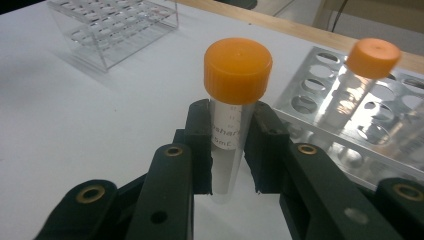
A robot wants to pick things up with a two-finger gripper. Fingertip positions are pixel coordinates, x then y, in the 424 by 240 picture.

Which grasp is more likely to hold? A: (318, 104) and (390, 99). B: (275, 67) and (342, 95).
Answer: A

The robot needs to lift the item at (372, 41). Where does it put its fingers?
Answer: [[313, 79], [390, 112]]

